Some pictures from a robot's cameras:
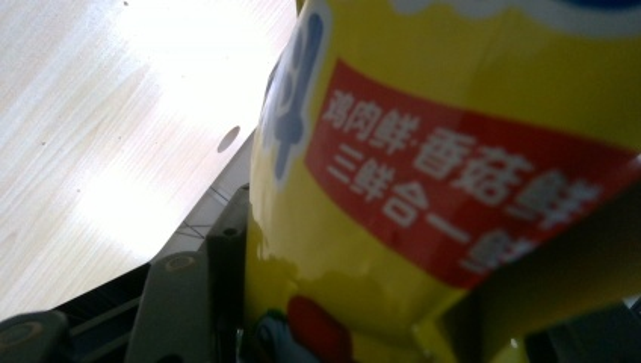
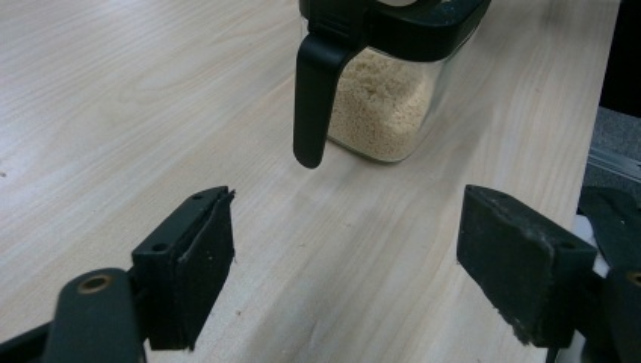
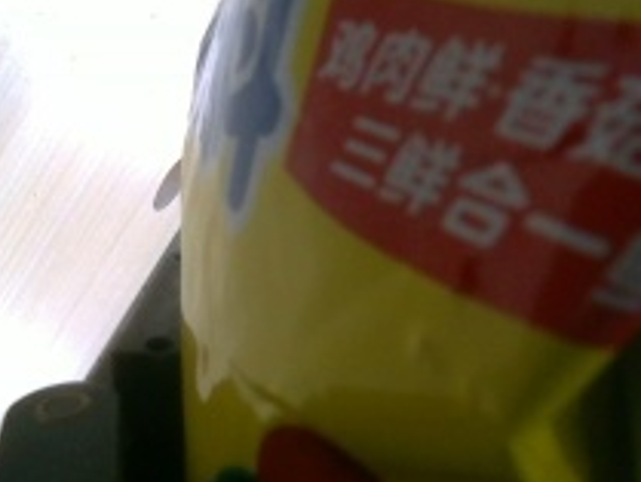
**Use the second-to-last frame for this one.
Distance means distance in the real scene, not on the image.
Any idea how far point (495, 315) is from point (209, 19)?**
Around 28.8 cm.

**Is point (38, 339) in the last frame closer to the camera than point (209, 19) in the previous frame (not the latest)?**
No.

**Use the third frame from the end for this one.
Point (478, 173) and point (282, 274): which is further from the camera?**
Point (282, 274).

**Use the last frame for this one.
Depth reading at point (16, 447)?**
Around 6.9 cm.

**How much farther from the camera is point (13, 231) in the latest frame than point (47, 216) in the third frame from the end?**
7.7 cm.

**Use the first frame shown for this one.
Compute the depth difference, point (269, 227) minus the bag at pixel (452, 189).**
Around 2.3 cm.

